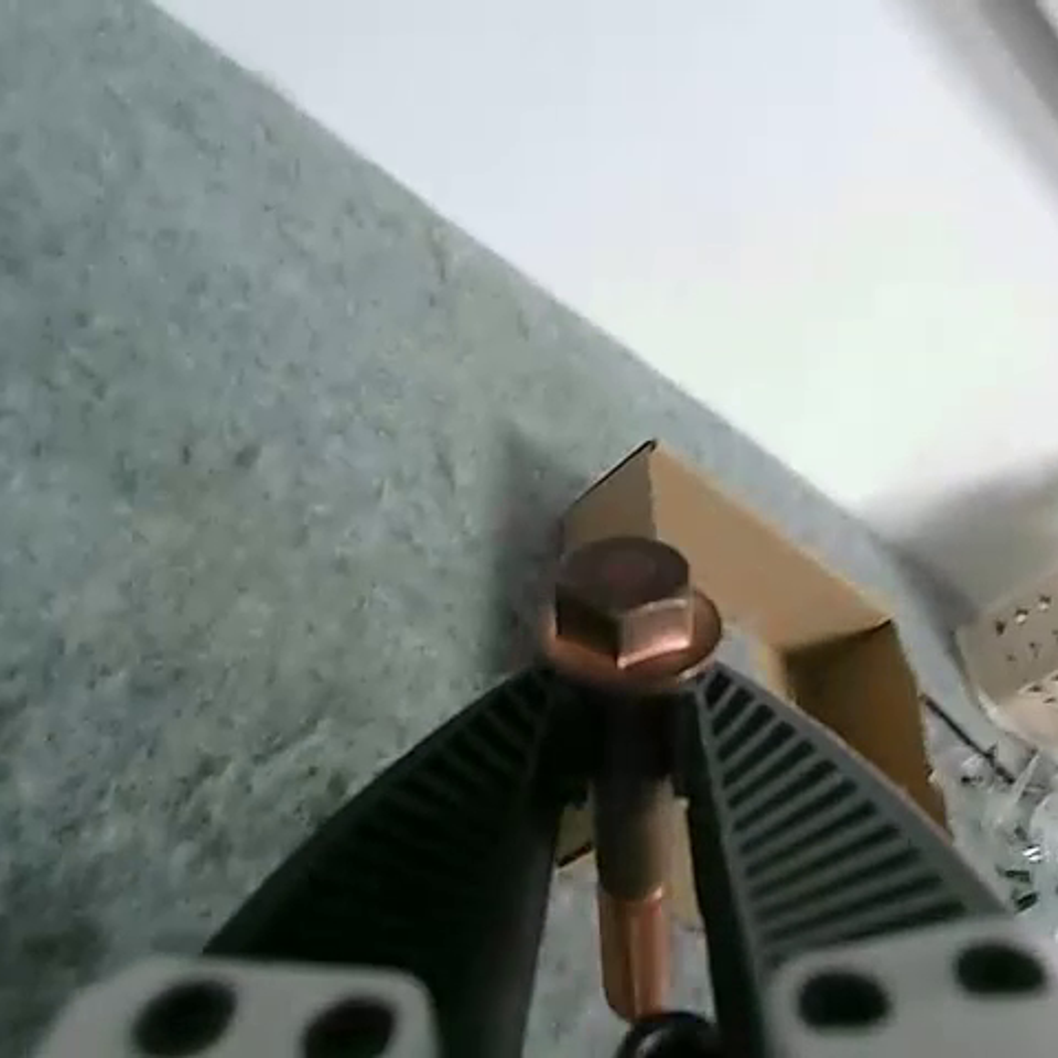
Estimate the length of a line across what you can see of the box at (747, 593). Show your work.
True size ~ 16.0 cm
Edge pixels: (597, 482), (920, 721)
Size in pixels = sqrt((920 - 597)**2 + (721 - 482)**2) = 402 px
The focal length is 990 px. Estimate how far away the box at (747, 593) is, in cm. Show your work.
Depth = focal length * true size / size in pixels = 990 * 16.0 / 402 = 39.4 cm
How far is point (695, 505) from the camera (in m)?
0.37
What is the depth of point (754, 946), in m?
0.08
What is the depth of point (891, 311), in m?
0.49
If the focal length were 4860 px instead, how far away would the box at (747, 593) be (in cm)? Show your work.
Depth = focal length * true size / size in pixels = 4860 * 16.0 / 402 = 193.4 cm
